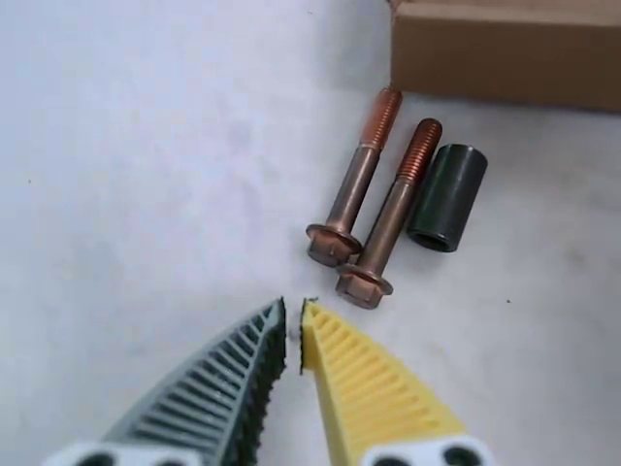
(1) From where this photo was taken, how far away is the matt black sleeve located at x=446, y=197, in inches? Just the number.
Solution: 5.7
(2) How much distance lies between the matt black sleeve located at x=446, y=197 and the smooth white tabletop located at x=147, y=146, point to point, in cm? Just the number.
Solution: 12.9
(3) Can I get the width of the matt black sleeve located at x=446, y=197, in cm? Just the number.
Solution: 1.8
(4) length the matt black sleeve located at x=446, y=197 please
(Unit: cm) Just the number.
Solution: 3.8
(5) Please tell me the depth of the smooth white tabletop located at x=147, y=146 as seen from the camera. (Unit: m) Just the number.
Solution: 0.193
